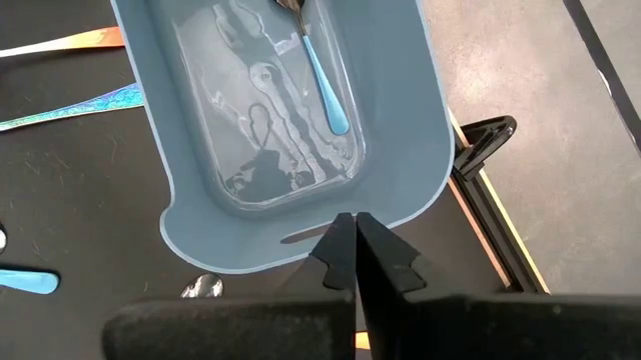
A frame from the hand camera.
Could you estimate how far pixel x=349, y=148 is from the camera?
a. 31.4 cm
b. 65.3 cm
a. 31.4 cm
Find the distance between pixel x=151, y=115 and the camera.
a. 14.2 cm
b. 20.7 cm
b. 20.7 cm
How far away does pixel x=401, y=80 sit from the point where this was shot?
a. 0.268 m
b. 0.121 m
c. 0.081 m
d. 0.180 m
a. 0.268 m
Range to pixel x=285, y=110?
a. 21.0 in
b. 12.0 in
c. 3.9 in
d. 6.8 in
b. 12.0 in
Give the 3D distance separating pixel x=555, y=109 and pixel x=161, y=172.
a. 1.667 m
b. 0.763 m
a. 1.667 m
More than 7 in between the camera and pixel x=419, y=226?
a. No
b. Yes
b. Yes
